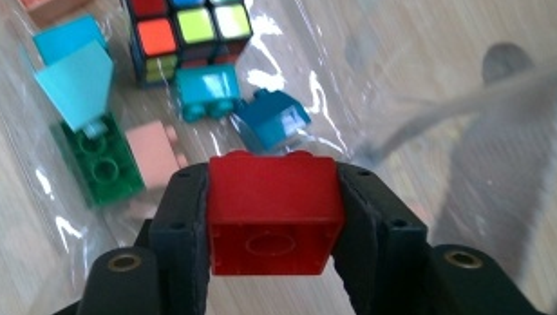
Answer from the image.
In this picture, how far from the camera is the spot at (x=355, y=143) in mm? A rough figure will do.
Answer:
Around 266 millimeters
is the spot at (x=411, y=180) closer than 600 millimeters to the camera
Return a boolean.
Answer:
True
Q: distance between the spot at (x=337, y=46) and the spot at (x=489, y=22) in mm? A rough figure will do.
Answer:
Around 129 millimeters
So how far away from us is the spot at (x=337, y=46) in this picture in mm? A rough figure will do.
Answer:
Around 271 millimeters
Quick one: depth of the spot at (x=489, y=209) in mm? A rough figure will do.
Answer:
Around 294 millimeters
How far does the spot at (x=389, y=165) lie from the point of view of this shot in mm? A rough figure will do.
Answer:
Around 273 millimeters
